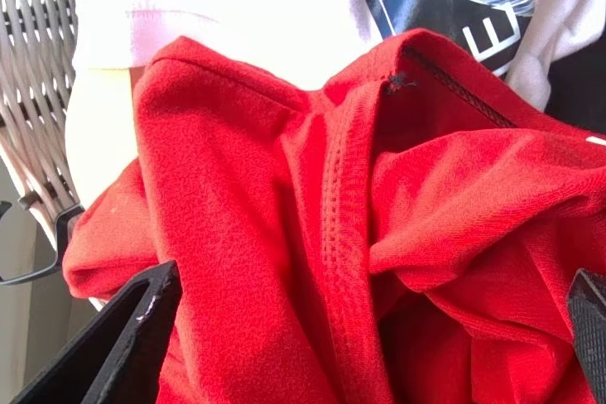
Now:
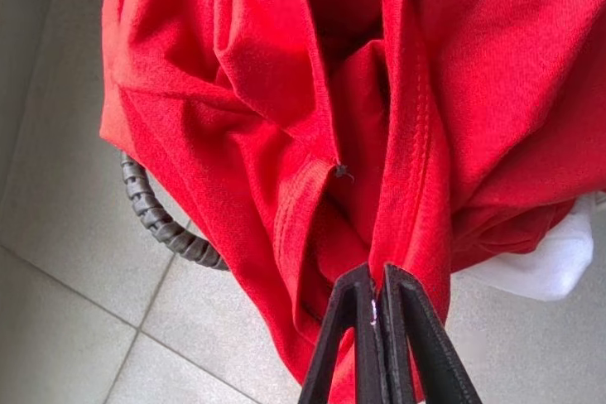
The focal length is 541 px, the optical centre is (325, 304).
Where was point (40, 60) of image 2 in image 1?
hidden
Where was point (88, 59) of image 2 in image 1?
hidden
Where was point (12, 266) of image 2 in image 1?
out of view
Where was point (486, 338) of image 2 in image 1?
out of view
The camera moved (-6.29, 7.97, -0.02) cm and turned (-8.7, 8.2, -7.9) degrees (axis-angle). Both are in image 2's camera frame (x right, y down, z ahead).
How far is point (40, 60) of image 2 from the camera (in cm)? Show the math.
In image 1: hidden, so can't triangulate
Estimated depth: about 62.0 cm
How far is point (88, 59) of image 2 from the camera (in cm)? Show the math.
In image 1: hidden, so can't triangulate
Estimated depth: about 60.8 cm
